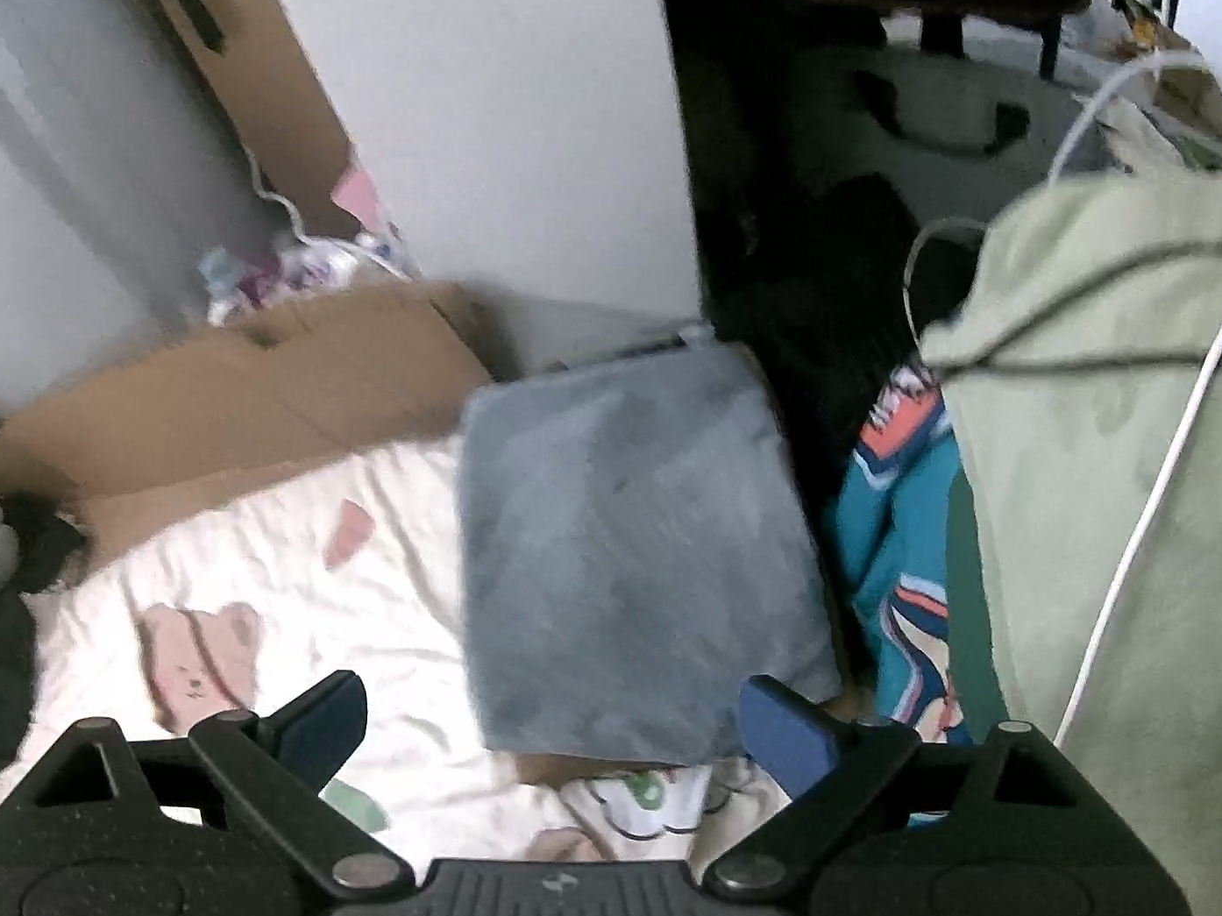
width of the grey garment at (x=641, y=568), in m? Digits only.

0.255

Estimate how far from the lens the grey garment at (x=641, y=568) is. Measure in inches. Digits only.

18.1

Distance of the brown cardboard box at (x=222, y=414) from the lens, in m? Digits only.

0.667

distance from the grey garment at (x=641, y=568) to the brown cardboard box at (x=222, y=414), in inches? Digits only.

20.3

